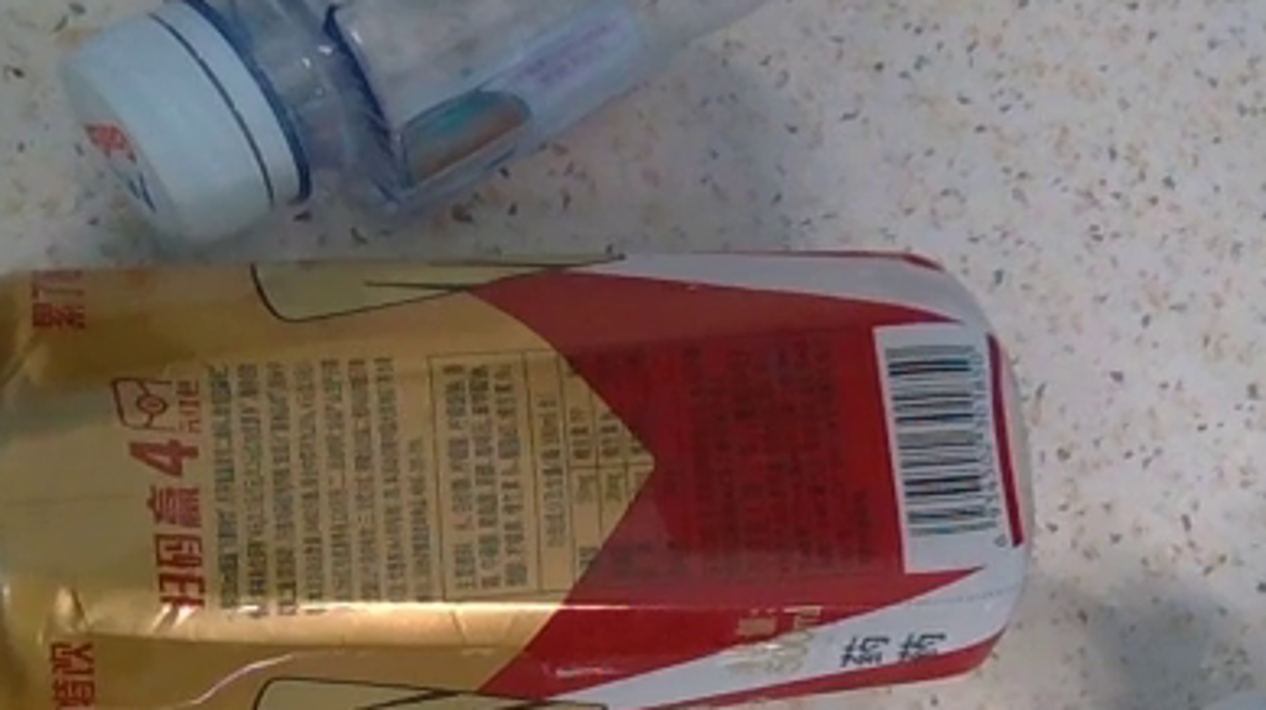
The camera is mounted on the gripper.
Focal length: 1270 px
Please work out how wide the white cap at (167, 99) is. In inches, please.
0.9
